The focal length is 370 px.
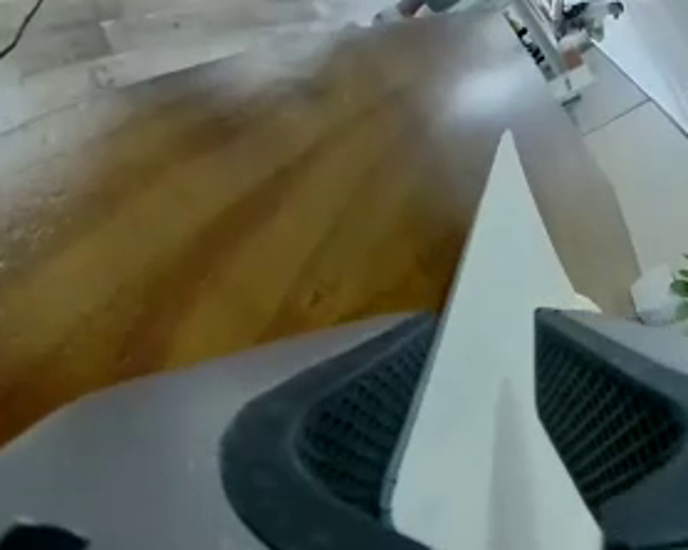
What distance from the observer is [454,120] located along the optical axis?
0.805 ft

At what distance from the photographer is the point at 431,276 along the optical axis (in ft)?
0.564

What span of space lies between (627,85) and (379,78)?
1685 millimetres

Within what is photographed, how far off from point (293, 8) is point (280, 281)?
1592mm

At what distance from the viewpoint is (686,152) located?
25.68 inches

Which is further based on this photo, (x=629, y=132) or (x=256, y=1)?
(x=256, y=1)

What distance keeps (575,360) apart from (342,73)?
0.539ft

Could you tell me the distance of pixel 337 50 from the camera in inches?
6.94

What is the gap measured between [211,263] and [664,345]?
0.392 feet

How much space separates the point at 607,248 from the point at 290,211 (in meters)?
0.498

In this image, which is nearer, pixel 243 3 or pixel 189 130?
pixel 189 130

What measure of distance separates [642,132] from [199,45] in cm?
142.5

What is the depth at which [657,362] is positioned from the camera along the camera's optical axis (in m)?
0.068

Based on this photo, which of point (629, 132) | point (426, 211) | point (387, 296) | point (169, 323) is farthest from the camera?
point (629, 132)

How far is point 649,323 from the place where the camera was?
426 millimetres

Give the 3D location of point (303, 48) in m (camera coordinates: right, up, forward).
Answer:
(-0.026, 0.103, 0.159)

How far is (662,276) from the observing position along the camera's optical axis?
40.6 cm

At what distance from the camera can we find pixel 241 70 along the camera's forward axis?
0.132 meters

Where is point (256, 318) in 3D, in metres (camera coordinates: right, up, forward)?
(-0.025, -0.013, 0.115)

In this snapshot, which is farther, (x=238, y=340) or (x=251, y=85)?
(x=251, y=85)

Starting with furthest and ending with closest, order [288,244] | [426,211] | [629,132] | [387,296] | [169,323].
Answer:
[629,132] > [426,211] > [387,296] > [288,244] > [169,323]

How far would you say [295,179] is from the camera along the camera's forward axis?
0.138 metres

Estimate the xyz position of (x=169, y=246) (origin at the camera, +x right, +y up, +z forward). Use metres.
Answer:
(-0.046, 0.005, 0.104)
